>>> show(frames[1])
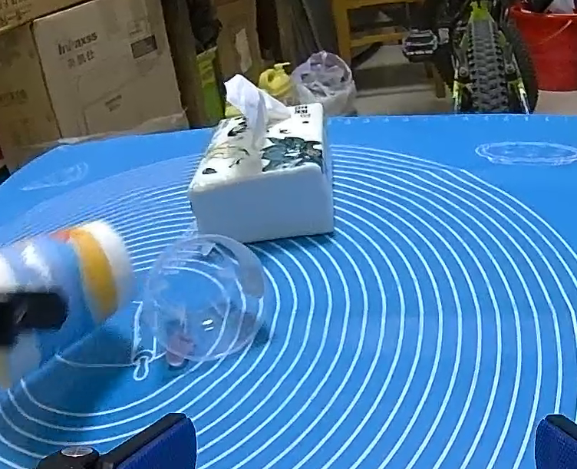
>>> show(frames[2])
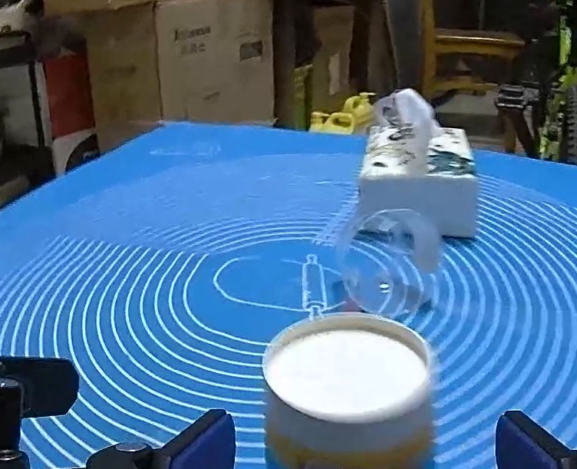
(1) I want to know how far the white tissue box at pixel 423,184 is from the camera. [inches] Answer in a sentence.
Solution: The range from the camera to the white tissue box at pixel 423,184 is 16.3 in.
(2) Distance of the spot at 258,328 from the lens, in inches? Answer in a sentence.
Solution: In this image, the depth of the spot at 258,328 is roughly 13.3 in.
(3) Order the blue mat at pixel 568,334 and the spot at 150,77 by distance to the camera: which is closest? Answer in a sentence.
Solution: Measured from the camera, the closer of the blue mat at pixel 568,334 and the spot at 150,77 is the blue mat at pixel 568,334.
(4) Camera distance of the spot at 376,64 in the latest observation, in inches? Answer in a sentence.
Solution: The estimated depth of the spot at 376,64 in the latest observation from the camera is 82.4 in.
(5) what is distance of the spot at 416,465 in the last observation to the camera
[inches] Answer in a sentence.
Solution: The depth of the spot at 416,465 in the last observation is 6.3 in.
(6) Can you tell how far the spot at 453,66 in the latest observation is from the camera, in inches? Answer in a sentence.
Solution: The camera is separated from the spot at 453,66 in the latest observation by 98.7 in.
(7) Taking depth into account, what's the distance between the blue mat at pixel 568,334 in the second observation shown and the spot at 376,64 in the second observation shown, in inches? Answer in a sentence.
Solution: Between the blue mat at pixel 568,334 in the second observation shown and the spot at 376,64 in the second observation shown, the distance is 75.8 in.
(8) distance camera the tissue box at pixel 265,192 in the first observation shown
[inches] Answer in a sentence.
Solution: The z-distance from the camera to the tissue box at pixel 265,192 in the first observation shown is 14.5 in.
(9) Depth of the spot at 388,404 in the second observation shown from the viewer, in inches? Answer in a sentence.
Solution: The spot at 388,404 in the second observation shown has a depth from the camera of 5.9 in.
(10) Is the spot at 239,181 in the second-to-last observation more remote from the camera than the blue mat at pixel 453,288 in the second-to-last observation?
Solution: Yes.
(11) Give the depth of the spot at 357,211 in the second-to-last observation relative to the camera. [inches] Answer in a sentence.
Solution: From the lens, the spot at 357,211 in the second-to-last observation is about 16.0 in away.
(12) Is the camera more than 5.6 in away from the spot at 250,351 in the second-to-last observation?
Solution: Yes.
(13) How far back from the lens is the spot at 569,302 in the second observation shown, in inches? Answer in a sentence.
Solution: In camera coordinates, the spot at 569,302 in the second observation shown has a depth of 13.3 in.
